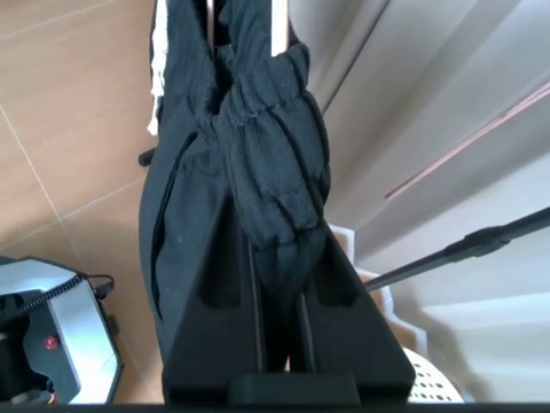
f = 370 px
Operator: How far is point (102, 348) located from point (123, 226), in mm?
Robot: 475 mm
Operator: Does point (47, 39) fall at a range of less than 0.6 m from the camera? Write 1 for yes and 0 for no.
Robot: 0
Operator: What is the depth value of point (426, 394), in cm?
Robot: 106.3 cm
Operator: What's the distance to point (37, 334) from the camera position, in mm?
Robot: 829 mm
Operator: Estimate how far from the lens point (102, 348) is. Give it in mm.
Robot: 851 mm
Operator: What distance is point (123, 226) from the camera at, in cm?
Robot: 122.3 cm
